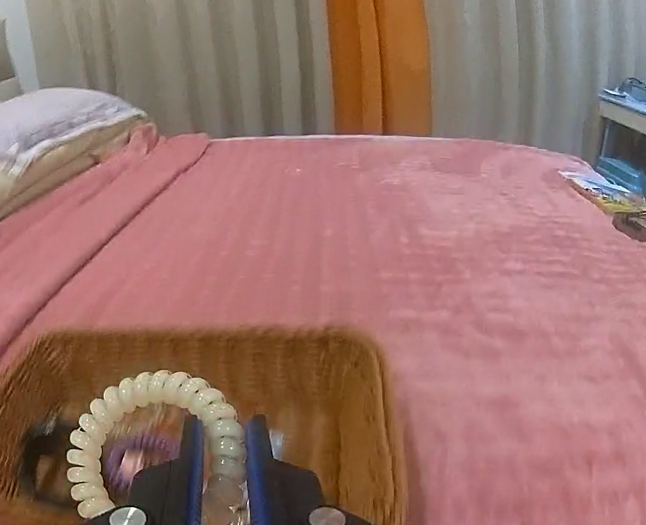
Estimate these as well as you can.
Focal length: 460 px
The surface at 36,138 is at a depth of 80.1 cm.
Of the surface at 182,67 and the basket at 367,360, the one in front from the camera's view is the basket at 367,360.
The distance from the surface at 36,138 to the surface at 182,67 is 116.8 cm.
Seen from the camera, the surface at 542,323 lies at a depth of 44.8 cm.
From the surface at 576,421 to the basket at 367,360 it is 19.3 cm.
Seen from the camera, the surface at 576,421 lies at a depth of 32.1 cm.
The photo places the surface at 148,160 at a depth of 108.6 cm.
